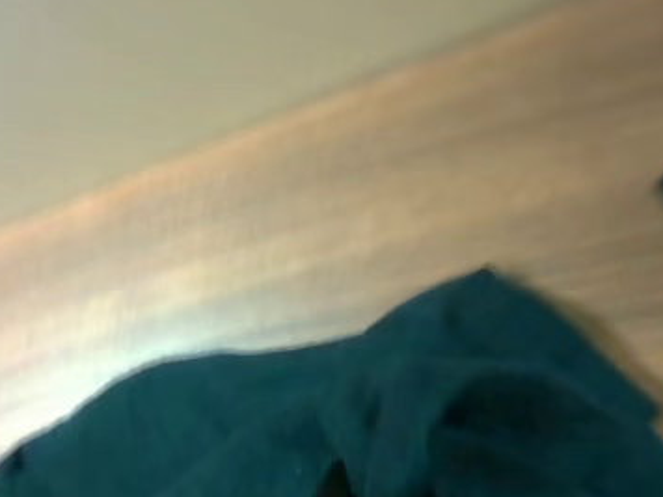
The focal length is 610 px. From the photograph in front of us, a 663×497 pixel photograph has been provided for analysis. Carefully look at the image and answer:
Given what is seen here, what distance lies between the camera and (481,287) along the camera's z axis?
0.402 metres

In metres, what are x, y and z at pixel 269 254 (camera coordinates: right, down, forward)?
(-0.051, 0.005, 0.517)

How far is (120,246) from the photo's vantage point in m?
0.611

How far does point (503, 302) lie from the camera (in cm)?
39.0

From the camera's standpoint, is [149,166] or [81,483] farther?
[149,166]

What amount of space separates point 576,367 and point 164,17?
1.318ft

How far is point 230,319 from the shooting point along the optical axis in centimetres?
50.4

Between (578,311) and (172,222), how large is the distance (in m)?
0.383

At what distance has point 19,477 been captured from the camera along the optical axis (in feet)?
1.660

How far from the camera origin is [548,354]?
35.8cm

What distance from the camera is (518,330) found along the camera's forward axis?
14.74 inches

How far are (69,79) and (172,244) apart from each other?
16.6cm

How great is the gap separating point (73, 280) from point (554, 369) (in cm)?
47.5

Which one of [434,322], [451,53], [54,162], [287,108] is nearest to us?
[434,322]

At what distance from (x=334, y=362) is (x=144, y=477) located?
0.171 m

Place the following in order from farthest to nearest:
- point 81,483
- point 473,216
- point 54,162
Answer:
1. point 54,162
2. point 81,483
3. point 473,216

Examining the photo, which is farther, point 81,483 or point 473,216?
point 81,483

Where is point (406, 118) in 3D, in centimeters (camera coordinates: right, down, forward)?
(6.6, -11.1, 51.7)

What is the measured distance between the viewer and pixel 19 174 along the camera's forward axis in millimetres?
642

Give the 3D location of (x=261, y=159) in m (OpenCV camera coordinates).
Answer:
(-0.064, -0.084, 0.576)

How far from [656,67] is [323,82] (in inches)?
10.96

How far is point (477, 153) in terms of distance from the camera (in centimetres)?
46.7

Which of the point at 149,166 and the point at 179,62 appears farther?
the point at 149,166
